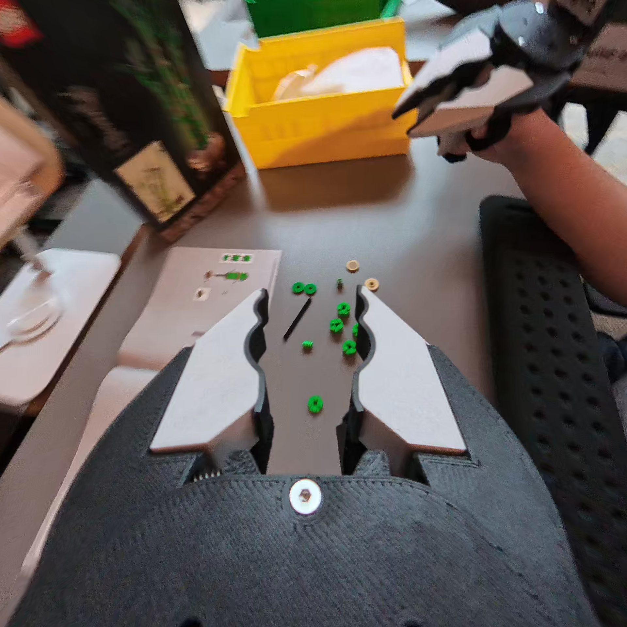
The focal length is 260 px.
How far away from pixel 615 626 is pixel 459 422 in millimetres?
271

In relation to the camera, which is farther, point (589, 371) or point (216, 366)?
point (589, 371)

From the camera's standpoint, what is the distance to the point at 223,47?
0.664 m

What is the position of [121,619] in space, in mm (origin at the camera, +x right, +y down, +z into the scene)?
(-27, 44, 38)

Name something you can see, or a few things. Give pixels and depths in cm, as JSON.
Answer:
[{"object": "yellow bin", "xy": [322, 112], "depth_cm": 38.0}, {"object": "grey table", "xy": [424, 237], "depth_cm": 36.5}, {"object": "black axle", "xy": [297, 318], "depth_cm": 32.7}, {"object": "open instruction booklet", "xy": [210, 298], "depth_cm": 35.9}, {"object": "small green brick", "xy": [308, 345], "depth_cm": 30.6}]

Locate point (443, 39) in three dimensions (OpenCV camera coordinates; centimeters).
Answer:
(27.8, -58.7, 56.3)

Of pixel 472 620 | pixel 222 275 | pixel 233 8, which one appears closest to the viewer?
pixel 472 620

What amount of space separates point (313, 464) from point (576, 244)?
0.382 metres

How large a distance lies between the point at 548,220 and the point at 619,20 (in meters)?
0.297

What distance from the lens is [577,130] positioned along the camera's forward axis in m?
1.332

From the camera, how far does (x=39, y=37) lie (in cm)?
22.2

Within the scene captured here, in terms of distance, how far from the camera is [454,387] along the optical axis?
0.077 meters

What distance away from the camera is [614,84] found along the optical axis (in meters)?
0.386

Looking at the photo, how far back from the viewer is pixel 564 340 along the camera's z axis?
0.264 meters

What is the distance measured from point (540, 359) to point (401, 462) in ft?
0.914

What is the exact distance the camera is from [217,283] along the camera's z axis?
0.369 metres

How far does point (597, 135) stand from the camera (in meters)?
0.789

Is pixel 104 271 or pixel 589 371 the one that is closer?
pixel 589 371
